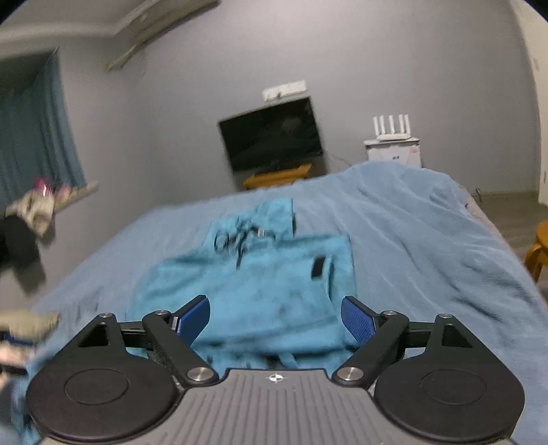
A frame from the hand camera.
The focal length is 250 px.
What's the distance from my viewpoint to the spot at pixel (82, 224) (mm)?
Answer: 1921 mm.
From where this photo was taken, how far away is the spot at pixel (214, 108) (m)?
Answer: 2.132 m.
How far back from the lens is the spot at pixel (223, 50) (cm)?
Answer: 183.5 cm.
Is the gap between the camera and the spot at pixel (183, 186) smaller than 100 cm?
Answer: No.
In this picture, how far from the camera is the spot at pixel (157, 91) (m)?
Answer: 2.163 m.
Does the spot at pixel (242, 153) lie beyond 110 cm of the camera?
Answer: Yes.
